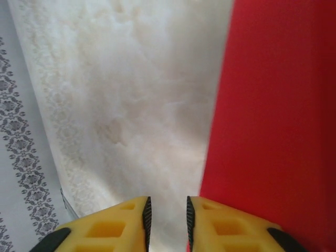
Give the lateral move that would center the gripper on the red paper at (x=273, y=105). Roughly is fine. Roughly 4 cm right.
